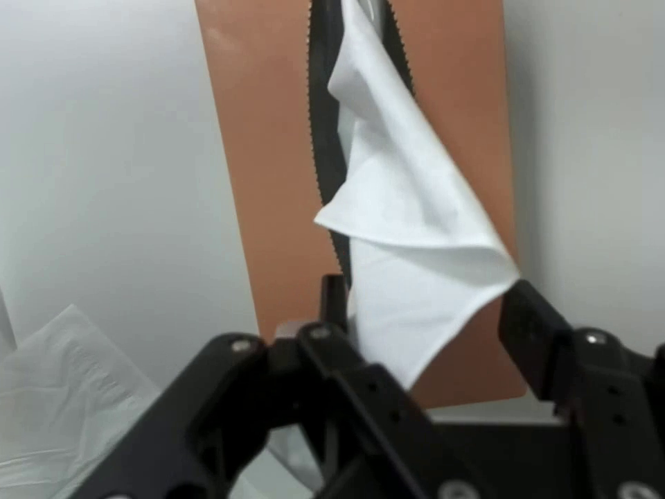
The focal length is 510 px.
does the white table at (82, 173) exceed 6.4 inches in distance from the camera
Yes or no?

Yes

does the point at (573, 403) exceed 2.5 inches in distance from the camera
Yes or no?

Yes

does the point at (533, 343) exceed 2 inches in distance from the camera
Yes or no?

Yes

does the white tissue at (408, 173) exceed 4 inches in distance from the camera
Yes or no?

Yes

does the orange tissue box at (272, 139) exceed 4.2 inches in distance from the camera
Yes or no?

Yes

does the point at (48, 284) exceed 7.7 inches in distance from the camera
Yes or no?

Yes

